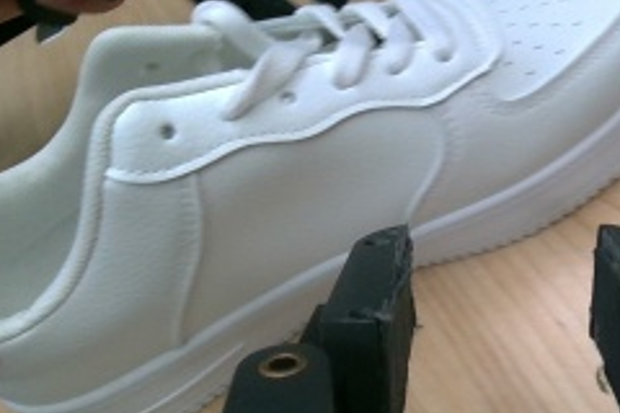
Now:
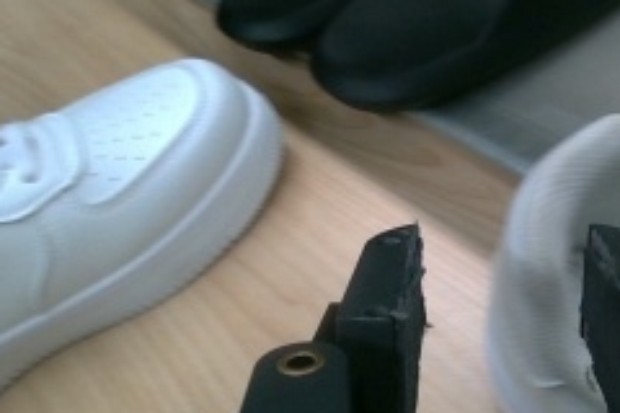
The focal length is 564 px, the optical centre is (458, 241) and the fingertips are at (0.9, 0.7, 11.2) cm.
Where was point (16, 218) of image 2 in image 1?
[426, 103]
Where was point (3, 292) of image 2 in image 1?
[384, 195]
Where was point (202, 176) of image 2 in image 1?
out of view
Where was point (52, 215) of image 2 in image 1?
[459, 107]
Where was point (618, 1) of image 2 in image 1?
out of view
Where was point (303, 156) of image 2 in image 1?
out of view
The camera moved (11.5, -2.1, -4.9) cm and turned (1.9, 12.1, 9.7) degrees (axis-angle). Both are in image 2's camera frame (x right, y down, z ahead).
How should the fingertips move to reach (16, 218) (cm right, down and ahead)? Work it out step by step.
Match in image 1: (426, 103)
Lens distortion: small
Corrected for the turn = (426, 103) rotated by (-1.9, -12.1, -9.7) degrees = (282, 135)
Shift in x = 282 - 16 = 266 px
Pixels from centre = 282 - 458 = -176 px
Depth = (focal length * move right - pixels from centre * move ahead) / shift = (564 * 11.5 - (-176) * (-4.9)) / 266 = (6486 - 862.4) / 266 = 5623.6 / 266 = 21.1 cm
Right of the camera: about -16.7 cm
Down from the camera: about -0.9 cm
From the fingertips = (right, down, depth) - fingertips = (-16.7, -0.9, 21.1) - (0.9, 0.7, 11.2) = (-17.6, -1.6, 9.9) cm
Would closing now pinch that exact spot? no
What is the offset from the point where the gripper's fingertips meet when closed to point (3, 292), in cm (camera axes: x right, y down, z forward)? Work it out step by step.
Match in image 1: (384, 195)
Lens distortion: small
Corrected for the turn = (384, 195) rotated by (-1.9, -12.1, -9.7) degrees = (253, 236)
Shift in x = 253 - 3 = 250 px
Pixels from centre = 253 - 458 = -205 px
Depth = (focal length * move right - pixels from centre * move ahead) / shift = (564 * 11.5 - (-205) * (-4.9)) / 250 = (6486 - 1004.5) / 250 = 5481.5 / 250 = 21.9 cm
Right of the camera: about -17.9 cm
Down from the camera: about 2.0 cm
From the fingertips = (right, down, depth) - fingertips = (-17.9, 2.0, 21.9) - (0.9, 0.7, 11.2) = (-18.8, 1.3, 10.7) cm
Would closing now pinch that exact spot? no
